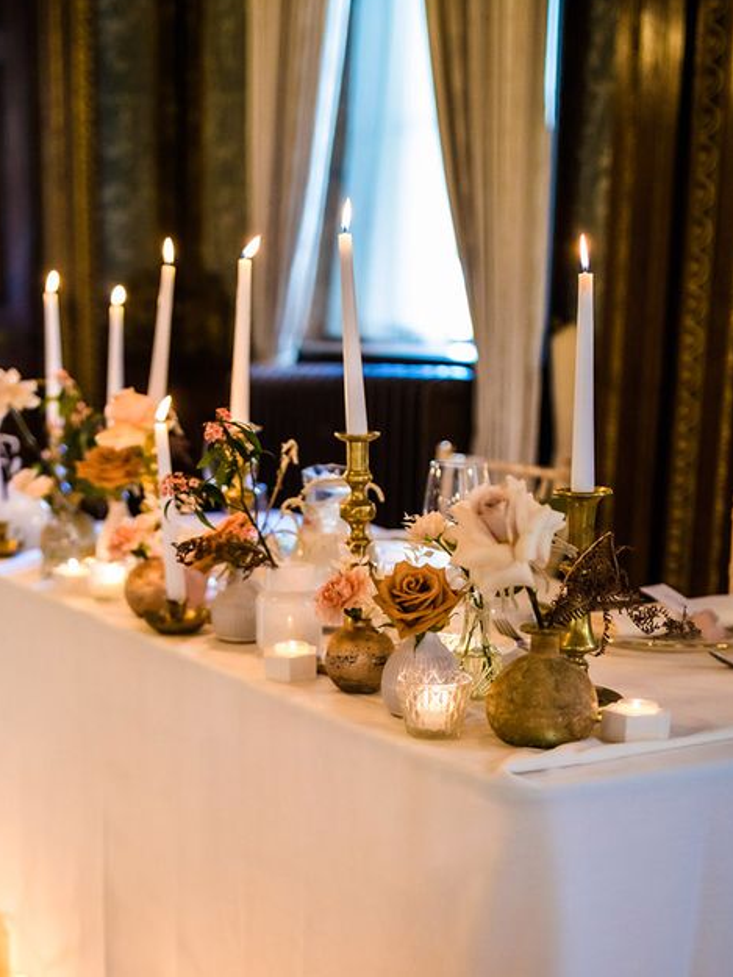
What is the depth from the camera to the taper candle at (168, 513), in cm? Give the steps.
Opposite edges: (159, 401), (176, 604)
True size across the line of sight ≈ 26.5 cm
Size in pixels = √((176 − 159)² + (604 − 401)²) = 204 px
Focal length ≈ 1120 px
Depth = focal length × true size / size in pixels = 1120 × 26.5 / 204 = 145.5 cm
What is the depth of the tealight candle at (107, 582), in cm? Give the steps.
Opposite edges: (107, 560), (107, 600)
True size across the line of sight ≈ 6.0 cm
Size in pixels = 600 − 560 = 40 px
Depth = focal length × true size / size in pixels = 1120 × 6.0 / 40 = 168.0 cm
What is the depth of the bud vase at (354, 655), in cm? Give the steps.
Opposite edges: (358, 617), (358, 694)
True size across the line of sight ≈ 8.3 cm
Size in pixels = 694 − 617 = 77 px
Depth = focal length × true size / size in pixels = 1120 × 8.3 / 77 = 120.7 cm
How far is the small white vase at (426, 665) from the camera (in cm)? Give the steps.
Opposite edges: (382, 701), (449, 649)
True size across the line of sight ≈ 8.5 cm
Size in pixels = √((449 − 382)² + (701 − 649)²) = 85 px
Depth = focal length × true size / size in pixels = 1120 × 8.5 / 85 = 112.0 cm
